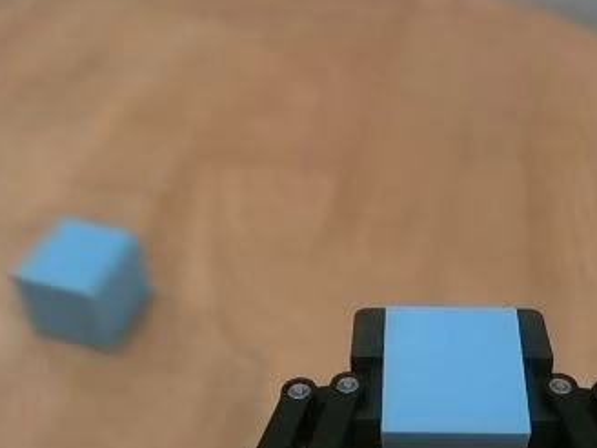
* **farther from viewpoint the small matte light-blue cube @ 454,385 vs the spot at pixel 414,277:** The spot at pixel 414,277
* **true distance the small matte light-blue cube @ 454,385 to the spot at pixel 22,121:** 31 cm
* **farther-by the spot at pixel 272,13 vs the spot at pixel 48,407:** 21 cm
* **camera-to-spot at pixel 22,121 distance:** 38 cm
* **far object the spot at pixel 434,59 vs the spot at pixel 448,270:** The spot at pixel 434,59
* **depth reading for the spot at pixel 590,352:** 26 cm
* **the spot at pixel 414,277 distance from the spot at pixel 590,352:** 7 cm
